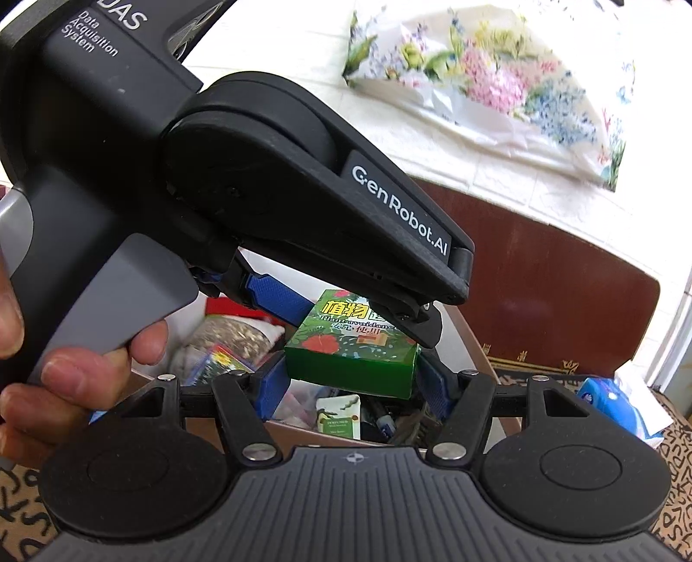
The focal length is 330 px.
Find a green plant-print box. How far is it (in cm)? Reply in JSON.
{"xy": [344, 346], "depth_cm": 12.7}
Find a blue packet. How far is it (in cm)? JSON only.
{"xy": [604, 395], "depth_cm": 31.6}
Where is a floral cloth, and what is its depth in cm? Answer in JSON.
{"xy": [493, 57], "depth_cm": 30.7}
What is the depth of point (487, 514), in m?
0.040
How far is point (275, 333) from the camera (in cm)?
30.5
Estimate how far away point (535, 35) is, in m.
0.259
